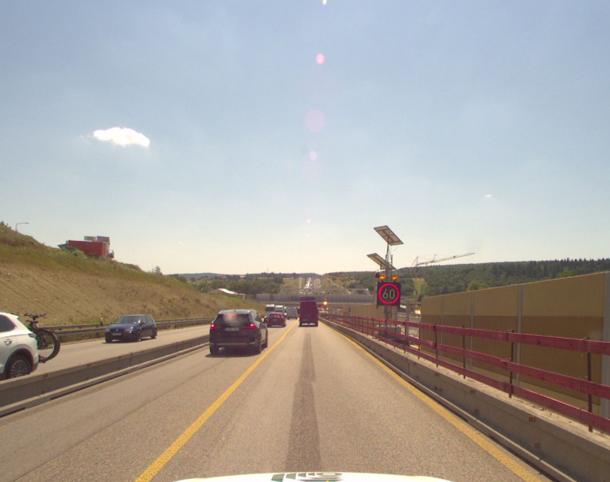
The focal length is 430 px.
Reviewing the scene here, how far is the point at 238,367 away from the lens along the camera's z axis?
1145cm

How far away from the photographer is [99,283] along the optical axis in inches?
1854

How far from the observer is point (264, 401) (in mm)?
6924

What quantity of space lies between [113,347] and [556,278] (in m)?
18.1

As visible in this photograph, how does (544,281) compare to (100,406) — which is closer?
(100,406)

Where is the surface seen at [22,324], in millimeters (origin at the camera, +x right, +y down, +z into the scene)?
(-5911, 1719, 8866)

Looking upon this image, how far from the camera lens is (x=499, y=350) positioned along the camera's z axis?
18.4 meters

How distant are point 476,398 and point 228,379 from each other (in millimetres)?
5587

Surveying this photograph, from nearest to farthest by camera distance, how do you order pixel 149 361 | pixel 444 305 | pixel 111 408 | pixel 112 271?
1. pixel 111 408
2. pixel 149 361
3. pixel 444 305
4. pixel 112 271

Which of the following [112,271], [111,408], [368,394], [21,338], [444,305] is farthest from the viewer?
[112,271]

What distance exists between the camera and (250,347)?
14823 millimetres

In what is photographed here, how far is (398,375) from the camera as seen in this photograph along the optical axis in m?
9.72

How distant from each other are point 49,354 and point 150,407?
434 cm

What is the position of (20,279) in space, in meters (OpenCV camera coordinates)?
(-21.62, 2.91, 32.71)

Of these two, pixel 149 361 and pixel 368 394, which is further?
pixel 149 361

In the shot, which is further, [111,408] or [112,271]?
[112,271]

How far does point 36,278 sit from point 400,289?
29.5 metres

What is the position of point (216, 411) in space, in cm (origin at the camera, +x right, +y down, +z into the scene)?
(-134, 256, 630)

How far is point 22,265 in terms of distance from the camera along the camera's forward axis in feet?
120

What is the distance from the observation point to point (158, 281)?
7420 centimetres

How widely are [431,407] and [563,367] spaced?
9.82 metres

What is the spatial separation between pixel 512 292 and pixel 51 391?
1663cm

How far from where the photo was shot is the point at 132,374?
34.0 feet
